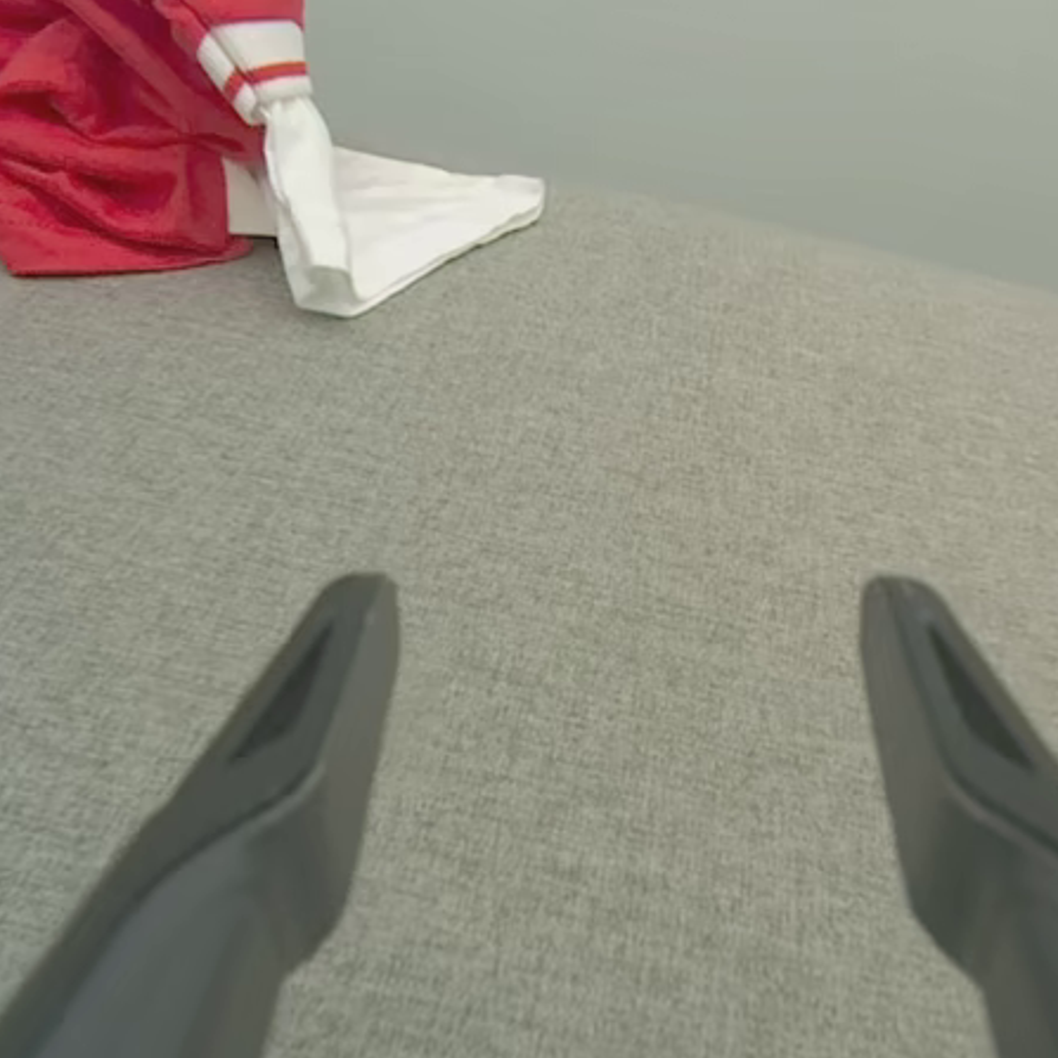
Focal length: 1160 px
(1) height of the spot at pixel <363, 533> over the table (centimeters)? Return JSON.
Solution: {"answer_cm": 0}
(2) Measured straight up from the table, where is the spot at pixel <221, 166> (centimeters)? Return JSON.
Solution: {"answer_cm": 2}
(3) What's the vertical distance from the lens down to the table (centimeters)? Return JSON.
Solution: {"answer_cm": 16}
